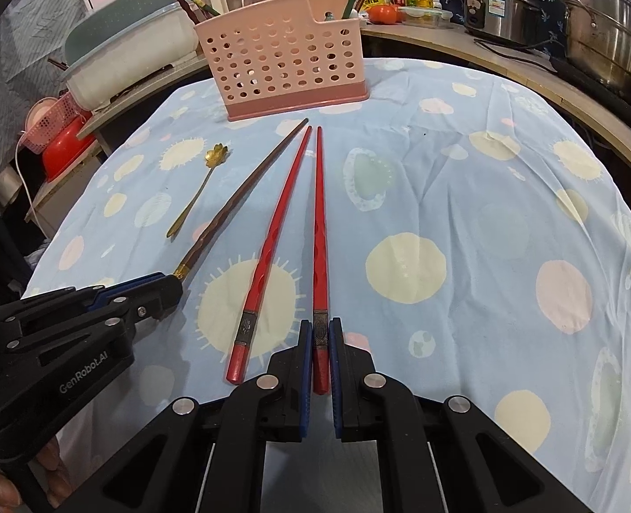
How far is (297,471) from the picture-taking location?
93 mm

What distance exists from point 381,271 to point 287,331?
60 mm

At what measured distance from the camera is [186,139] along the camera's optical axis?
0.308 m

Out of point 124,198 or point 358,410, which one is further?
point 124,198

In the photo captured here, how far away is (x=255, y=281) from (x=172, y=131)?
325 mm

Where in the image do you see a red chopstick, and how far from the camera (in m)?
(319, 222), 0.172 m

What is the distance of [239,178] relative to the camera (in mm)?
224

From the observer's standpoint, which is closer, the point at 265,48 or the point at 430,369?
the point at 430,369

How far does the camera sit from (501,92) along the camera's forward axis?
258 millimetres

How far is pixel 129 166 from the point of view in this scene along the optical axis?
303 mm

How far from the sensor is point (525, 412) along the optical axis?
8.4cm

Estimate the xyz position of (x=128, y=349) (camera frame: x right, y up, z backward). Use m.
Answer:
(-0.071, -0.034, -0.080)

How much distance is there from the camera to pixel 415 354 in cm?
11.8

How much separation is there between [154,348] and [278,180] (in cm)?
15.4

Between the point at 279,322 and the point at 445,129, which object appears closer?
the point at 279,322

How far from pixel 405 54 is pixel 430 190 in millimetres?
639

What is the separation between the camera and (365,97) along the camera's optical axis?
281 millimetres

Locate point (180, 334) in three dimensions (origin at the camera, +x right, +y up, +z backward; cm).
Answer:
(-8.2, -4.6, -14.5)
